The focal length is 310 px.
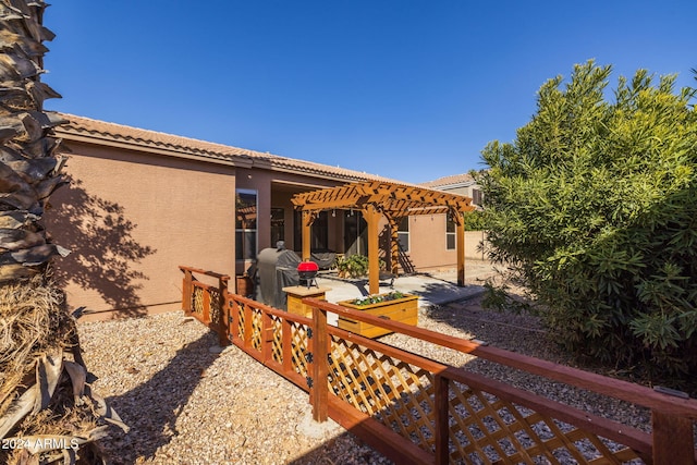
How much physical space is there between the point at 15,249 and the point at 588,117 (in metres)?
5.55

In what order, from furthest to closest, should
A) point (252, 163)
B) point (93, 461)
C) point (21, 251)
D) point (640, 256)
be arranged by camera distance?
point (252, 163) → point (640, 256) → point (93, 461) → point (21, 251)

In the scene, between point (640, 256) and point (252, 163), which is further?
point (252, 163)

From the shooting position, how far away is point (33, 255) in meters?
1.55

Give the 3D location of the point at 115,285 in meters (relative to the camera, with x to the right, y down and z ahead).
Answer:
(-4.57, 1.05, 6.10)

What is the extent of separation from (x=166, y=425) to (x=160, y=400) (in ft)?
1.75

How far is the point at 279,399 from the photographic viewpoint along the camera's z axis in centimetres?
334

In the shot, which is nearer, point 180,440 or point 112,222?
point 180,440

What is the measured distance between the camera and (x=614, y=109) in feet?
13.3

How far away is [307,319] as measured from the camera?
3168 millimetres

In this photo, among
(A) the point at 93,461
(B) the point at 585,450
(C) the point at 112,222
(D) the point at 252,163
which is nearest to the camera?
(A) the point at 93,461

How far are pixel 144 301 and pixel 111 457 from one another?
4677 mm

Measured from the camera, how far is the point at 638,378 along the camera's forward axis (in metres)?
3.68

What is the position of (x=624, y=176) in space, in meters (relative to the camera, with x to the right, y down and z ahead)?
(3.08, -0.62, 3.46)

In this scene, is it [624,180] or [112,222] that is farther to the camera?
[112,222]

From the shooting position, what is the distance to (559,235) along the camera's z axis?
374 cm

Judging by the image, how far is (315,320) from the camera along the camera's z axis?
2.93 meters

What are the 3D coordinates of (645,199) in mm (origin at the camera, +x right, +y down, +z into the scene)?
(3069, -338, 3211)

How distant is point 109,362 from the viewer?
425 centimetres

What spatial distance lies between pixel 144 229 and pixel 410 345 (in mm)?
5744

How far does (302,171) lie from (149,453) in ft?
25.1

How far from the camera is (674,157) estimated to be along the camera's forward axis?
3250 millimetres

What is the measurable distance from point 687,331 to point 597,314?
737 mm
